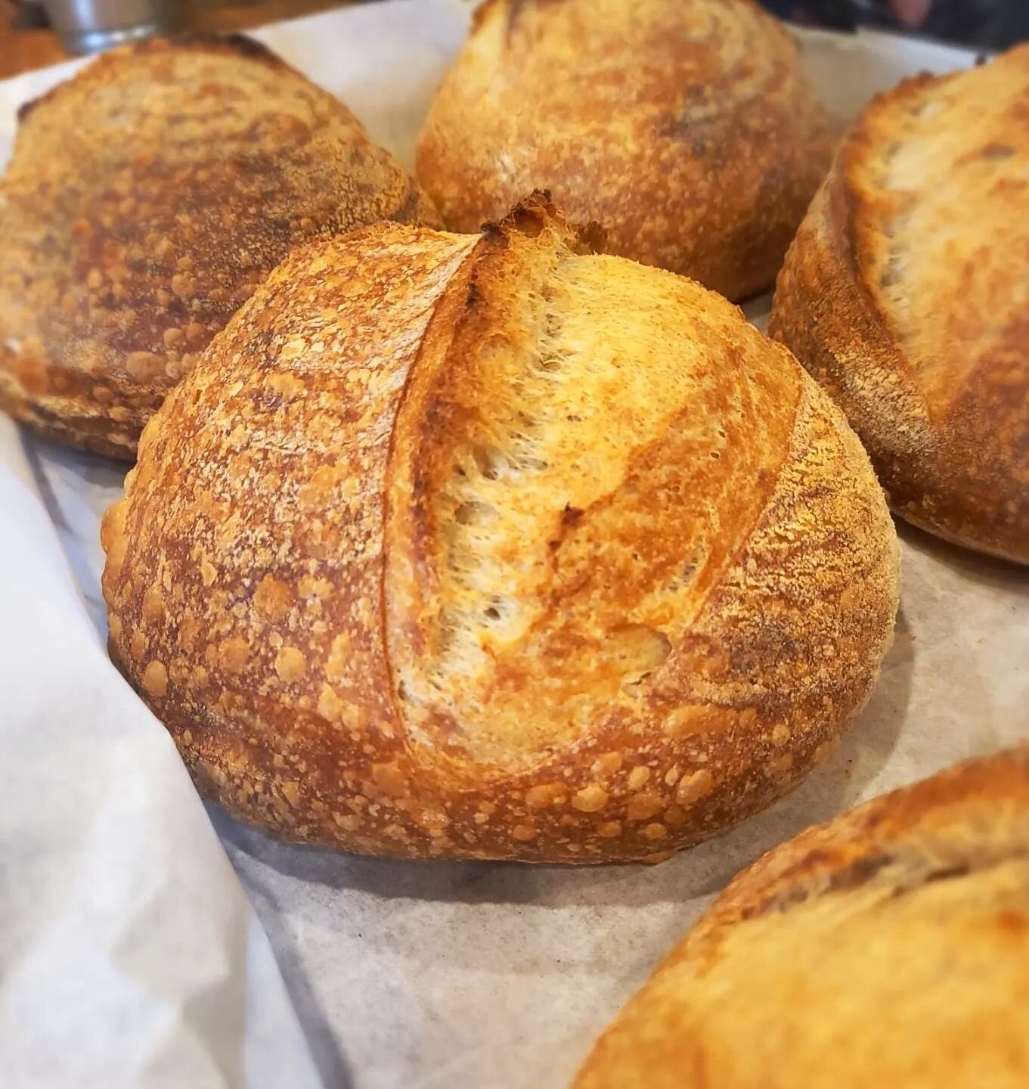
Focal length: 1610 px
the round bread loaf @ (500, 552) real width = 21.0 centimeters
